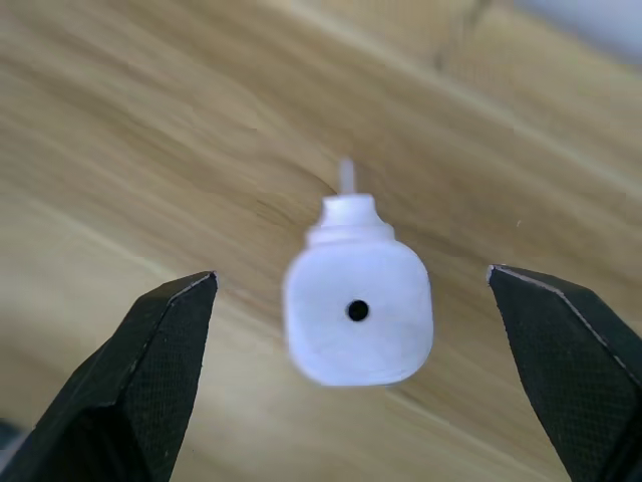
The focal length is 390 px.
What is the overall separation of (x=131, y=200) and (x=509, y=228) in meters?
0.180

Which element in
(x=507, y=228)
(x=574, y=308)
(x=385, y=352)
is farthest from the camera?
(x=507, y=228)

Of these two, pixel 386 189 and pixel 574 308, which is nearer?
pixel 574 308

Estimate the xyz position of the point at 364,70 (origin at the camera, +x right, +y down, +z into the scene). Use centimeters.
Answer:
(2.0, -8.2, 18.4)

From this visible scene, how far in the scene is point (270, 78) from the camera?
183 millimetres

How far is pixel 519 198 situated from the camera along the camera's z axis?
0.598ft

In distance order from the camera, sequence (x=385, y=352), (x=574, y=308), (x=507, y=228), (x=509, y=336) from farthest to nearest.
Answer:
(x=507, y=228) → (x=385, y=352) → (x=509, y=336) → (x=574, y=308)

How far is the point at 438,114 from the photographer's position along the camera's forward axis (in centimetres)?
18.4

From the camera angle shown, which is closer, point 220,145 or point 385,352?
point 385,352

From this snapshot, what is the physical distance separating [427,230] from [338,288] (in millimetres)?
74

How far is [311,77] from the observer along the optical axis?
0.601 feet

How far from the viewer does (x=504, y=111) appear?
0.603 ft

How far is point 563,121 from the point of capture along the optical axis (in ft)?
0.602

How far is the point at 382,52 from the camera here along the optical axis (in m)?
0.184

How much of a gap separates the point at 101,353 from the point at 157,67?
0.532 ft

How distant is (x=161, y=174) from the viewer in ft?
0.607

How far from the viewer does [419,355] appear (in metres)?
0.125

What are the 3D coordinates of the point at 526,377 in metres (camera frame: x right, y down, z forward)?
(0.045, 0.029, 0.085)

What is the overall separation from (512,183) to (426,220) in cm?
4.4

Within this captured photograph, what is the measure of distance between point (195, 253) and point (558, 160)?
0.179m

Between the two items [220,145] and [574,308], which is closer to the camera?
[574,308]

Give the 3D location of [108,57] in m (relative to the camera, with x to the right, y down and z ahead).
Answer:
(-0.103, -0.089, 0.183)
